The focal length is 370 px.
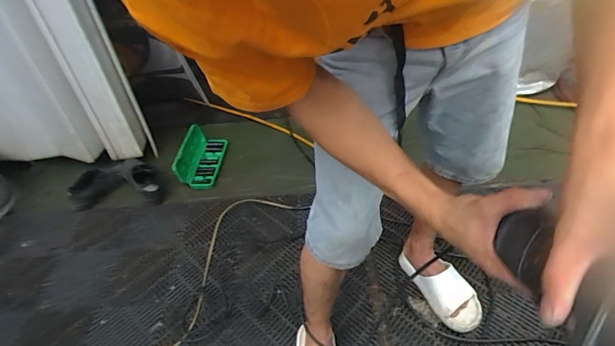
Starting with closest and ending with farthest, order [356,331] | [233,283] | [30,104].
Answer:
1. [356,331]
2. [233,283]
3. [30,104]

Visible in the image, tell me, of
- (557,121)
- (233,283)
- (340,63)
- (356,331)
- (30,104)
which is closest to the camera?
(340,63)

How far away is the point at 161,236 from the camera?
1.331 metres

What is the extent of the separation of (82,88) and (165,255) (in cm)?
61.1

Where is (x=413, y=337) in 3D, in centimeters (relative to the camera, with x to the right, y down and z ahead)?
(27.7, 42.9, 96.2)

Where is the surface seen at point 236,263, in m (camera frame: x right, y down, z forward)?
(-0.225, 0.285, 1.165)

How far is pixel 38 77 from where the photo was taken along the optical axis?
1.143 metres

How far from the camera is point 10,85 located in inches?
51.64

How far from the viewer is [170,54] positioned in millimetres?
1563

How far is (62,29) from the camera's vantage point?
3.585 feet

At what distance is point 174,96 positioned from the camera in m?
1.816

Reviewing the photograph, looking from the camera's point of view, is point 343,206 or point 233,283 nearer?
point 343,206

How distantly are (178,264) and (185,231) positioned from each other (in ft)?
0.476

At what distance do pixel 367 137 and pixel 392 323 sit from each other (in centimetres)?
72.6

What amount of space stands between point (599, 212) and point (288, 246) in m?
1.024

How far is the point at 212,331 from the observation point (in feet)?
3.268

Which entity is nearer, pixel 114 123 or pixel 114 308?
pixel 114 308

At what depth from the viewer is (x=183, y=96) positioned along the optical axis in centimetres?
185.5

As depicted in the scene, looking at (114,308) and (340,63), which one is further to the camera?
(114,308)

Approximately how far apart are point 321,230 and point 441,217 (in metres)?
0.275

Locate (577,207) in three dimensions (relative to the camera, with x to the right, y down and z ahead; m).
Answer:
(0.169, 0.022, 0.231)

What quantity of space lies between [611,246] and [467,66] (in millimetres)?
402

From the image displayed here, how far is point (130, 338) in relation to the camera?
0.971 metres
